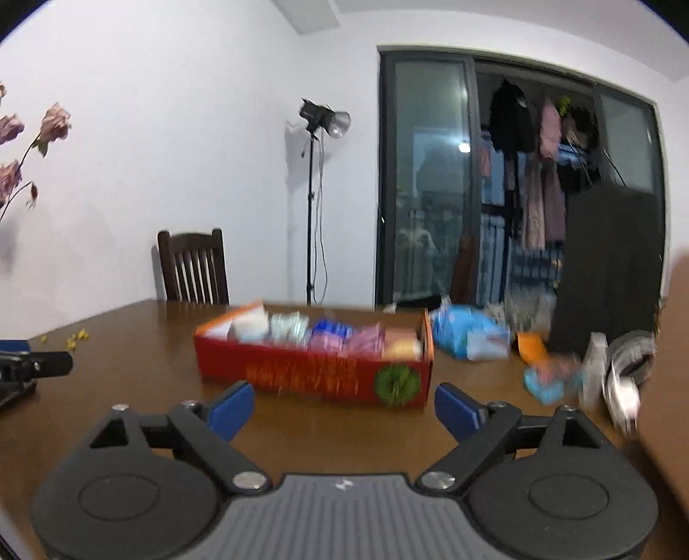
Query: What depth does the camera see the blue soft pack at pixel (465, 332) at? Reply in plain English.
Result: The distance between the camera and the blue soft pack at pixel (465, 332) comes out to 53.2 centimeters.
Query: What depth does the camera see the light stand at pixel (310, 222) at? Reply in plain English.
Result: The estimated depth of the light stand at pixel (310, 222) from the camera is 186.8 centimeters.
Query: Based on this photo, what's the distance between the blue soft pack at pixel (465, 332) and the wooden chair at pixel (194, 267)? Reply in plain English.
Result: The blue soft pack at pixel (465, 332) and the wooden chair at pixel (194, 267) sit about 102.2 centimeters from each other.
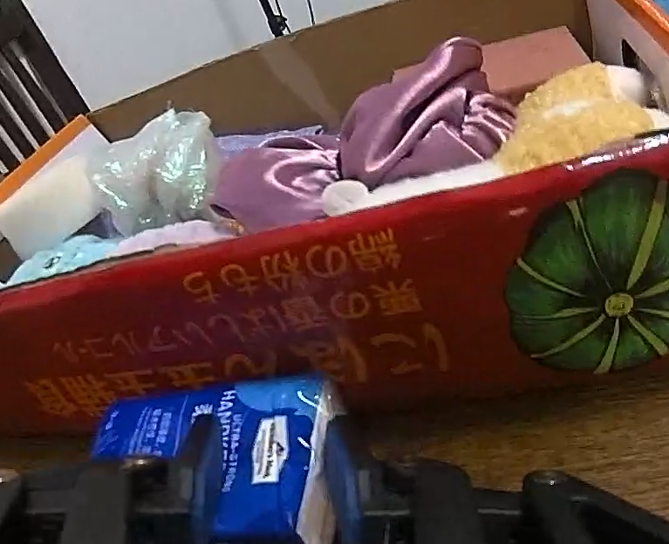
Query: What depth does the camera see the purple satin cloth at pixel (412, 131) at? Reply in plain English.
Result: The distance between the camera and the purple satin cloth at pixel (412, 131) comes out to 21.0 centimeters.
Query: What depth does the camera see the yellow plush at pixel (569, 113) at? Reply in plain English.
Result: The estimated depth of the yellow plush at pixel (569, 113) from the camera is 18.3 centimeters.
Query: Based on this photo, what's the distance between the box at pixel (359, 314) and the spot at pixel (645, 13)? Reply in plain English.
Result: The box at pixel (359, 314) and the spot at pixel (645, 13) sit about 14.3 centimeters from each other.
